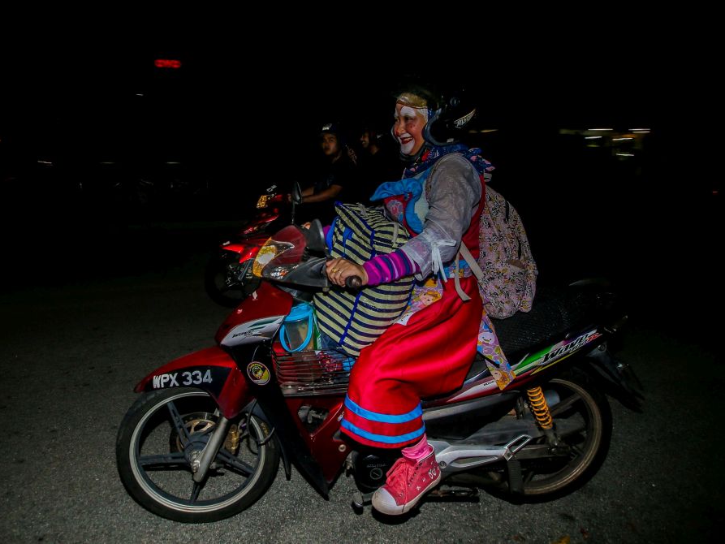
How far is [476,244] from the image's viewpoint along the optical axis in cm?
219

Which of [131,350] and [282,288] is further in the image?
[131,350]

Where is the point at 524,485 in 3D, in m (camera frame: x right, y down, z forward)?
(0.85, 1.12, 2.44)

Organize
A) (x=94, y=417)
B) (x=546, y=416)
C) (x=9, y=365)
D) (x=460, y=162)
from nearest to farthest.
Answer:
(x=460, y=162)
(x=546, y=416)
(x=94, y=417)
(x=9, y=365)

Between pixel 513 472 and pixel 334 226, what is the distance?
4.98 ft

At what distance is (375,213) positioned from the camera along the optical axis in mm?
2099

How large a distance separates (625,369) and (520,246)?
918 mm

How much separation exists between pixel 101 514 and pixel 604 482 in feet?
9.11

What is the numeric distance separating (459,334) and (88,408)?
9.48ft

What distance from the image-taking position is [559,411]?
2.55m

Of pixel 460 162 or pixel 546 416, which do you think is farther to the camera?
pixel 546 416

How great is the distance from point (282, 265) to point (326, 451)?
37.8 inches

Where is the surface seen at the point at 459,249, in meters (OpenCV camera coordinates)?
(0.44, -0.10, 2.09)

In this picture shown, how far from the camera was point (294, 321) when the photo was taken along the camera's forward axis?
2123mm

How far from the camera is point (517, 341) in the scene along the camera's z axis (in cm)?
227

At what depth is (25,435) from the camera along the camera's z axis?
3.10 m

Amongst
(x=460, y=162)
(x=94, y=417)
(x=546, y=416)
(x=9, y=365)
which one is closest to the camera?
(x=460, y=162)

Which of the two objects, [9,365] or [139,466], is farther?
[9,365]

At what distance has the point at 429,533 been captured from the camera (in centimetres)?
232

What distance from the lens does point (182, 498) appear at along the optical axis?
2.37 meters

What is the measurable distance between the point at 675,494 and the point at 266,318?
2.49 metres

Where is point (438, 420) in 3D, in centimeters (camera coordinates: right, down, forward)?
(36, 71, 223)

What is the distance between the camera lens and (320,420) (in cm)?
231
